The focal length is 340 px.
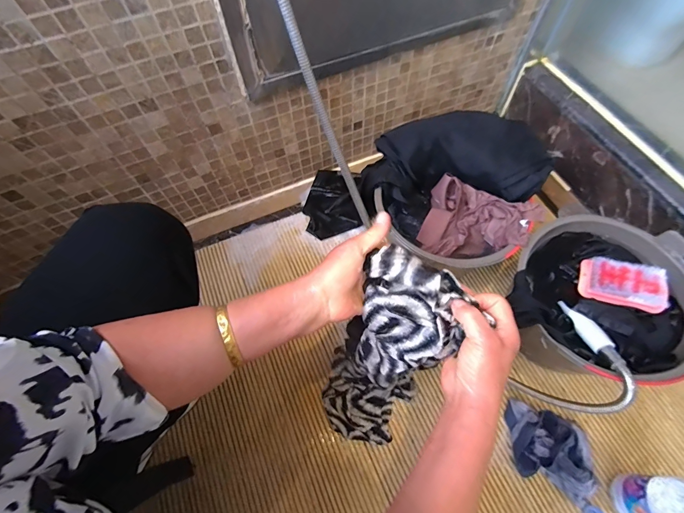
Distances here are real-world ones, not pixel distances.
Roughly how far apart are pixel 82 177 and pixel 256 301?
50.2 centimetres

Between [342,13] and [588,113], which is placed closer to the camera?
[342,13]

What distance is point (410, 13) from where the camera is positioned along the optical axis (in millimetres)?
626

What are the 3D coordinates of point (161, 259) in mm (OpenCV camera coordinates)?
(-228, 4, 433)

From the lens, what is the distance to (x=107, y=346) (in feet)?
0.95

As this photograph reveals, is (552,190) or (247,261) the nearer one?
(247,261)

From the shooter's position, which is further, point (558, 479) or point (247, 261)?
point (247, 261)

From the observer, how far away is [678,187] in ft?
2.17

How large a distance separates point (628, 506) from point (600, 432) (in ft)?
0.37

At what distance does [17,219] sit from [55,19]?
38.1 cm

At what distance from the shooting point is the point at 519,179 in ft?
1.93

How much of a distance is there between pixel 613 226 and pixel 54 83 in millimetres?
891

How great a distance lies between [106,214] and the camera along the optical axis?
367 millimetres

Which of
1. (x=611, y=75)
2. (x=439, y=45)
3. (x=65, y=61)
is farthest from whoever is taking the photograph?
(x=611, y=75)

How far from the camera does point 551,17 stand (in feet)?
2.51

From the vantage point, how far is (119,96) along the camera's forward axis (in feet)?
1.75

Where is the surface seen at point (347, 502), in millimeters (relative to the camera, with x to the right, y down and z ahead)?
(9, 396, 554)

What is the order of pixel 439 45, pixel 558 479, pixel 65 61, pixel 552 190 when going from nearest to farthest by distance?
pixel 65 61 < pixel 558 479 < pixel 439 45 < pixel 552 190

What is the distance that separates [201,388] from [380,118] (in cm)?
69.8

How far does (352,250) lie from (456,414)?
0.609ft

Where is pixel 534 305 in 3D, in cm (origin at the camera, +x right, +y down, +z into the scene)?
(28.4, 7.3, 51.0)

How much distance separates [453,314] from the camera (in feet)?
1.17

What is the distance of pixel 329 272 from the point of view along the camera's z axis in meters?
0.35
